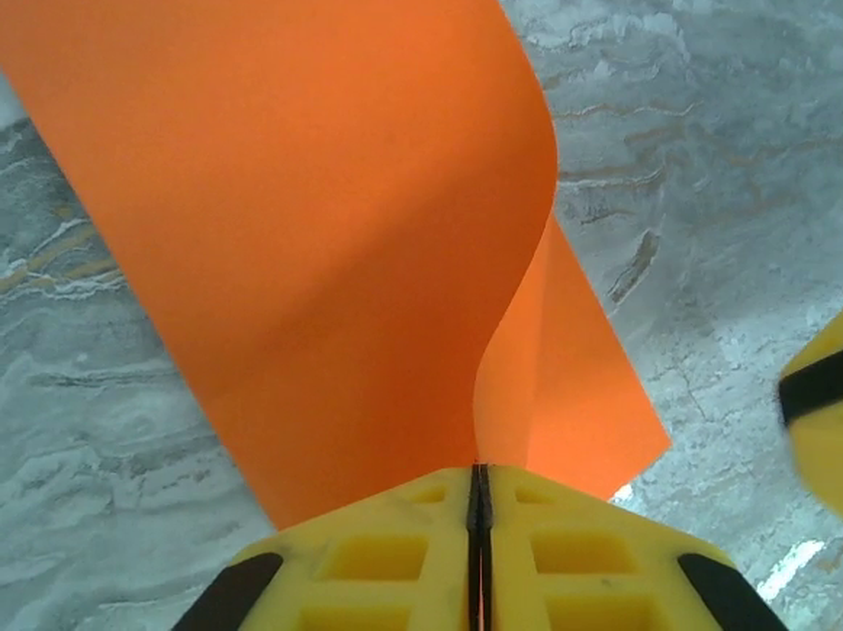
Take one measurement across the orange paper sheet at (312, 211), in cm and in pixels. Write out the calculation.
True size ≈ 10.6 cm
Edge pixels: (142, 301), (540, 93)
Size in pixels = sqrt((540 - 142)^2 + (301 - 93)^2) = 449 px
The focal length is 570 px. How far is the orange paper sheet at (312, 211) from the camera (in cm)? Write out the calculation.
Distance from the camera = focal length * true size / size in pixels = 570 * 10.6 / 449 = 13.5 cm
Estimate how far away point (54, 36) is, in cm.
10.8
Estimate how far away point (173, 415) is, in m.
0.114
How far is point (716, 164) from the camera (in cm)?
17.3
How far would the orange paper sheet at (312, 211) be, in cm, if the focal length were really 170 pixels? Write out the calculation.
Distance from the camera = focal length * true size / size in pixels = 170 * 10.6 / 449 = 4.0 cm
